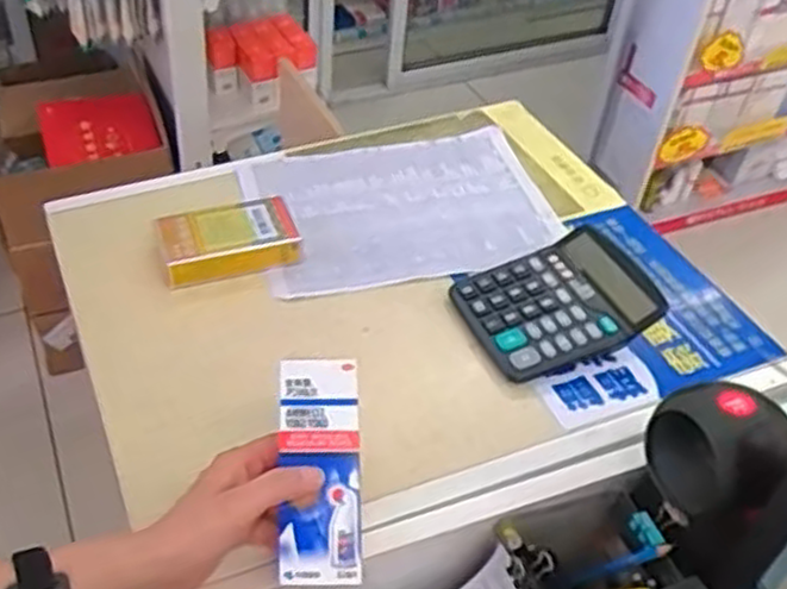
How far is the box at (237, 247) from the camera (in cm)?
76.7
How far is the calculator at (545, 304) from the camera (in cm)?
70.6
